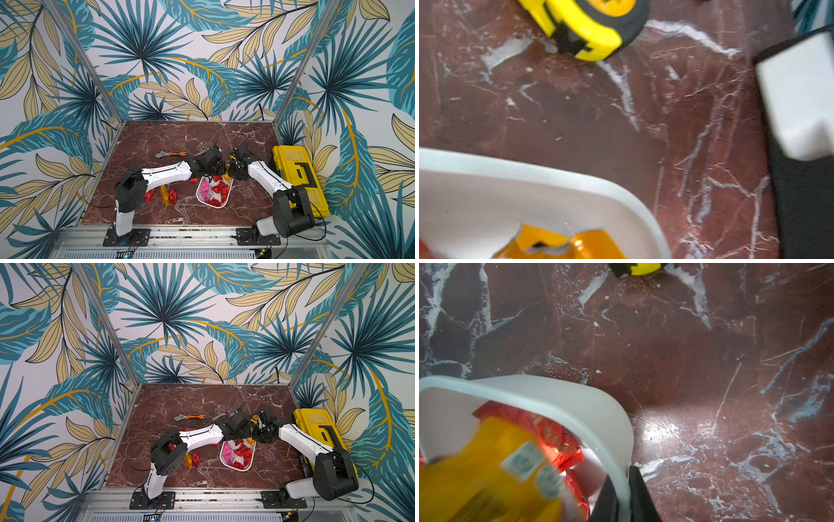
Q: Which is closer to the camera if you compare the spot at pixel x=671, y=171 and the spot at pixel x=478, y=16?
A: spot at pixel x=478, y=16
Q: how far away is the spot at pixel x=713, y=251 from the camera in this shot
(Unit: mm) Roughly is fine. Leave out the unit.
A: 285
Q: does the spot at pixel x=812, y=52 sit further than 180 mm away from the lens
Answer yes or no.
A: No.
